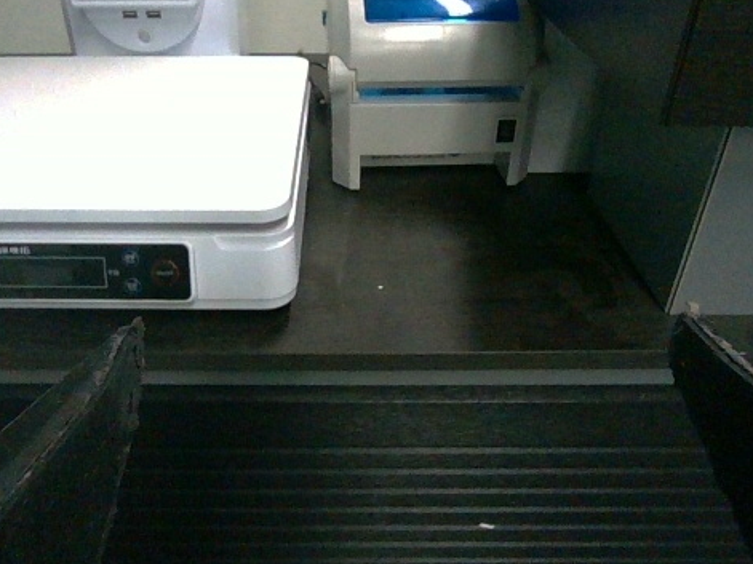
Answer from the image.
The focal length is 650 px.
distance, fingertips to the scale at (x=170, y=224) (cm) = 29.9
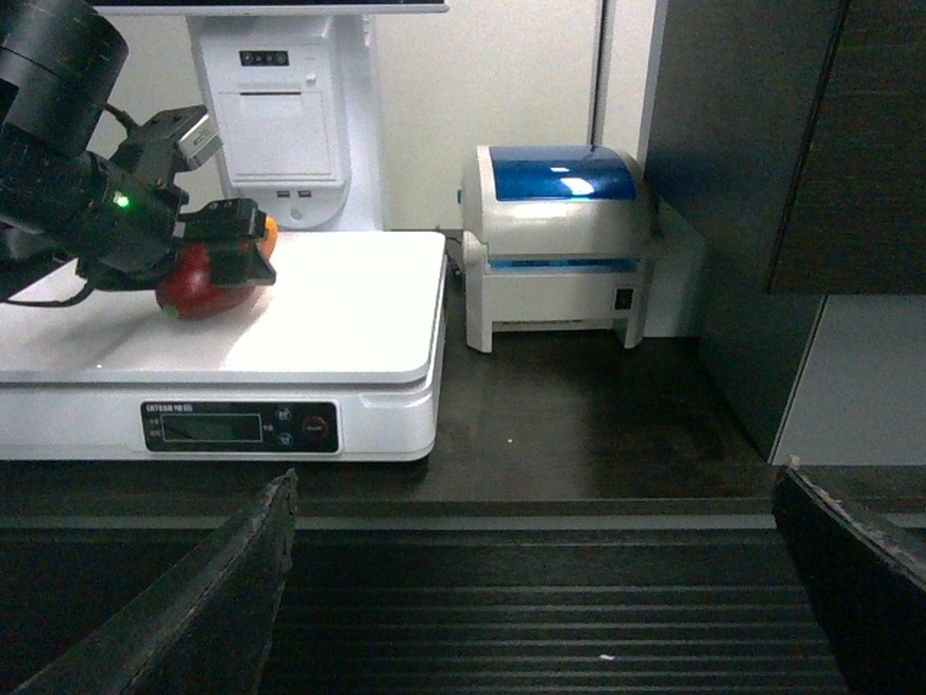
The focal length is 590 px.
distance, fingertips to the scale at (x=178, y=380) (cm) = 33.3
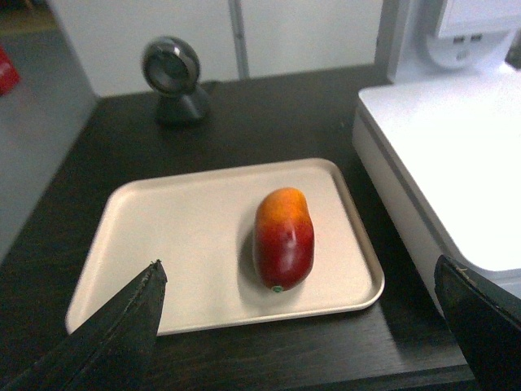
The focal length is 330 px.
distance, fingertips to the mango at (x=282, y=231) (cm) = 19.6
